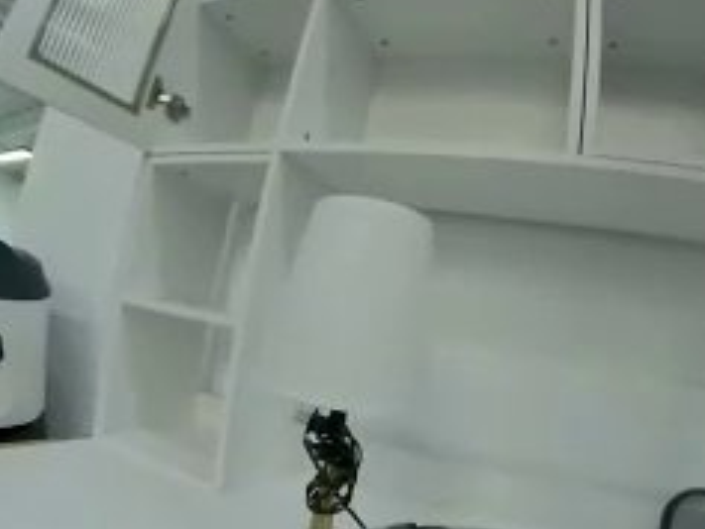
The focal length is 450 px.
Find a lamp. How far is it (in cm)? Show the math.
Pixel: (346, 352)
Endpoints: (274, 355), (411, 384)
Span in pixels = sqrt((411 - 274)^2 + (384 - 355)^2) = 140 px
Real span ≈ 11.3 cm
Distance from the camera = focal length * real span / span in pixels = 450 * 11.3 / 140 = 36.3 cm
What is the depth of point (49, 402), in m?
1.13
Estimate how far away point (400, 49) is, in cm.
79.7
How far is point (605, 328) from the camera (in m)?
0.69
